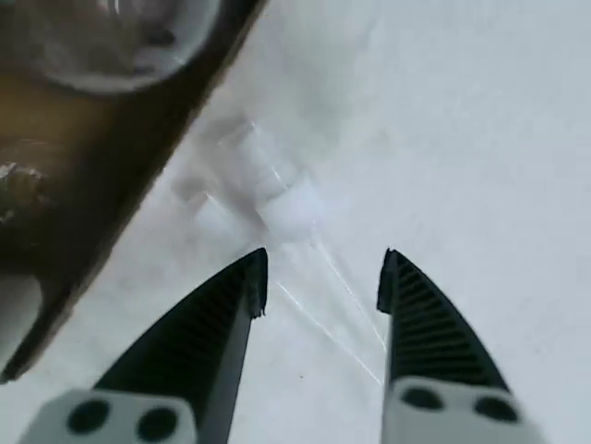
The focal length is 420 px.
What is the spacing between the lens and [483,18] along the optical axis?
0.156m

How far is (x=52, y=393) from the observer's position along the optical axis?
0.599 ft

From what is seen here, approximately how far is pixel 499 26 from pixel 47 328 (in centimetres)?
21.6

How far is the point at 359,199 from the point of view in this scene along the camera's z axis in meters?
0.173

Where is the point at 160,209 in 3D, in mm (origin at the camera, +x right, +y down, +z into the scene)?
(-56, -5, 164)

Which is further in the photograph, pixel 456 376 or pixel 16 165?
pixel 16 165

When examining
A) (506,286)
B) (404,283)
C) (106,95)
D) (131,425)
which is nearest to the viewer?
(131,425)

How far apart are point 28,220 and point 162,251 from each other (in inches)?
1.94

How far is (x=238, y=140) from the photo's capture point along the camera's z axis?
0.161 m

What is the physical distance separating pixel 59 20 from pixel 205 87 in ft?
0.168

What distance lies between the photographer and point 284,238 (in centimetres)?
17.4

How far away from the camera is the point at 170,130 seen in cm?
15.6

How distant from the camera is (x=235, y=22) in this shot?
0.147 metres

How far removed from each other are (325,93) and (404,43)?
3.5 centimetres

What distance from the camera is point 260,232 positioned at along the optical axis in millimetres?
172

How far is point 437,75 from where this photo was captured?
0.161 m

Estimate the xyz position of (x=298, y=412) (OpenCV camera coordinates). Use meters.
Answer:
(-0.002, 0.091, 0.201)

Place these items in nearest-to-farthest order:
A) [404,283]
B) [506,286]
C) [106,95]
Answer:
[404,283] → [106,95] → [506,286]

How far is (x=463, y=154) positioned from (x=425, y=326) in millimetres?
95

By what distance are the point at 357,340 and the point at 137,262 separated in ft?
0.338

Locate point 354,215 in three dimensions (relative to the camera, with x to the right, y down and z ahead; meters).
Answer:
(0.021, -0.003, 0.175)

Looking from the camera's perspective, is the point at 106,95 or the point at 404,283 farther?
the point at 106,95

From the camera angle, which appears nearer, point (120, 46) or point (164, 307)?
point (120, 46)
